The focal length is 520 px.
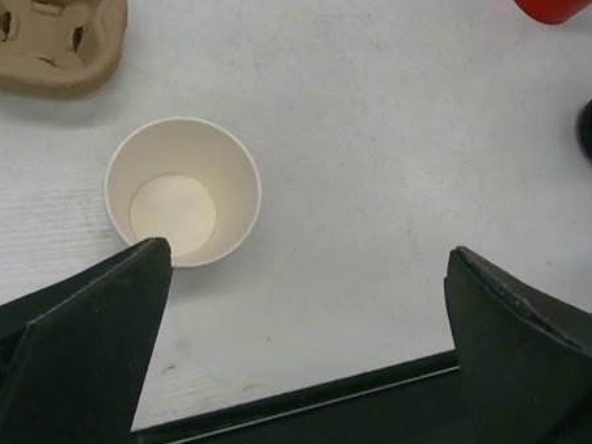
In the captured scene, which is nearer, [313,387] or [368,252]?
[313,387]

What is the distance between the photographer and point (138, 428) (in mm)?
367

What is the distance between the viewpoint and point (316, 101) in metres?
0.445

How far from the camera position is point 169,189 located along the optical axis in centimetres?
39.7

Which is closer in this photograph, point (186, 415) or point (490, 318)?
point (490, 318)

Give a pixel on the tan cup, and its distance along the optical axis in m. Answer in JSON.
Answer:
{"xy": [184, 193], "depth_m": 0.400}

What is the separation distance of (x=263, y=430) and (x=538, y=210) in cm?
33.2

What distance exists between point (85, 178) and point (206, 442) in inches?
8.21

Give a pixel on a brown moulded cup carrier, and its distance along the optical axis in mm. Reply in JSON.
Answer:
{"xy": [26, 5], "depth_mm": 359}

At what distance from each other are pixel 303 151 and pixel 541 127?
0.266 metres

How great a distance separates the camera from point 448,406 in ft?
1.441

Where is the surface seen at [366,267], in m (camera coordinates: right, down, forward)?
(0.060, 0.038, 0.436)

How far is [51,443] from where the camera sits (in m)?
0.091

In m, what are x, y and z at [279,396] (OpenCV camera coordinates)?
(-0.012, 0.132, 0.399)

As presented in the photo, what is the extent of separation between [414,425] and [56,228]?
317 mm

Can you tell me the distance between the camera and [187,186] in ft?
1.318

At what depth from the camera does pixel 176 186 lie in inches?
15.71

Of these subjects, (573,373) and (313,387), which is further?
(313,387)

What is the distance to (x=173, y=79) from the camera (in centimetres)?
41.0
